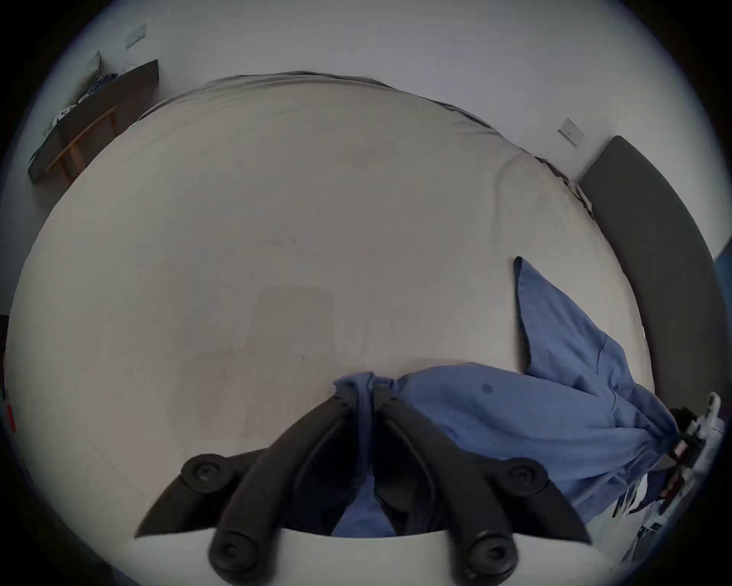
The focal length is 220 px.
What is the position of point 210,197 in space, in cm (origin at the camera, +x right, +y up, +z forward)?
(-15.7, 9.7, 16.7)

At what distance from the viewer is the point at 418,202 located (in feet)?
0.729

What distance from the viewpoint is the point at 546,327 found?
0.183 m

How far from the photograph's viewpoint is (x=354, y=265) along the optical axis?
0.544ft

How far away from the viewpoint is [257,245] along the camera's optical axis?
0.155 meters

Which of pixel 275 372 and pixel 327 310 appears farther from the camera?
pixel 327 310

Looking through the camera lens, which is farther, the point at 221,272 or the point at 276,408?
the point at 221,272

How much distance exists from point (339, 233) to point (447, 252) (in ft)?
0.335

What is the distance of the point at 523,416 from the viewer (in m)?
0.128

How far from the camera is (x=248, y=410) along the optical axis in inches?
4.11

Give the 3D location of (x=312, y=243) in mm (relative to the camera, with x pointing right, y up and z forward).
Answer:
(-43, 40, 166)

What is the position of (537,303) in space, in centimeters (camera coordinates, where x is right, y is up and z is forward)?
(19.4, -1.0, 19.7)

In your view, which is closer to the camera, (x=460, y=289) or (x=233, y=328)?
(x=233, y=328)

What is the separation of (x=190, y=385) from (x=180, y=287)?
0.074 m

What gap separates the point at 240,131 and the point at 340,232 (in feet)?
0.895

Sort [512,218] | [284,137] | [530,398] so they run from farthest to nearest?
[512,218]
[284,137]
[530,398]

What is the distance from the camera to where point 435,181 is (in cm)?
25.5

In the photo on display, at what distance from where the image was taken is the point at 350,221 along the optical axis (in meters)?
0.185

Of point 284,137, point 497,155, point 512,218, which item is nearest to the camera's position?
point 284,137

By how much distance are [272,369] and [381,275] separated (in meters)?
0.102

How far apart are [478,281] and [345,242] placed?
12.7 centimetres

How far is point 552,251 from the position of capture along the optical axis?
0.268 metres

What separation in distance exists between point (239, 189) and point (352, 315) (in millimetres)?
172
